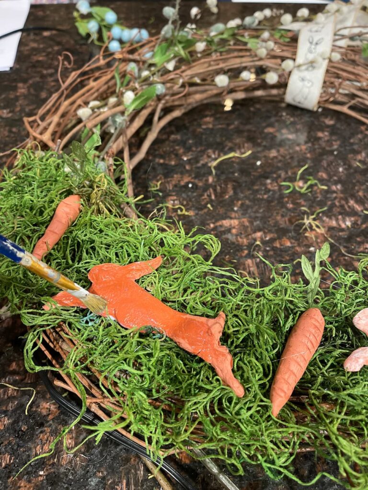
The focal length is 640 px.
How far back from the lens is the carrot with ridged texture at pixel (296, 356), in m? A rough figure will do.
0.37
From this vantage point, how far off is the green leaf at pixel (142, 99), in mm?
509
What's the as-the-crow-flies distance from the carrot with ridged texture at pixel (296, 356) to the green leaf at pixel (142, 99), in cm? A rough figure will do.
25
